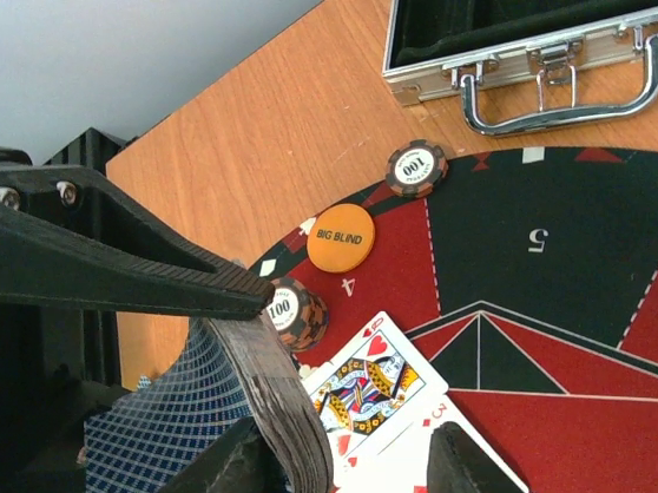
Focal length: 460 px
<question>Would you mind estimating how wide the orange BIG BLIND button at (341, 236) is? Answer in a sentence.</question>
<answer>I'd say 4.9 cm.</answer>
<question>Which one's nearer, the dark triangular marker at (506, 370) or the orange BIG BLIND button at (341, 236)? Tell me briefly.</question>
<answer>The dark triangular marker, I think.</answer>
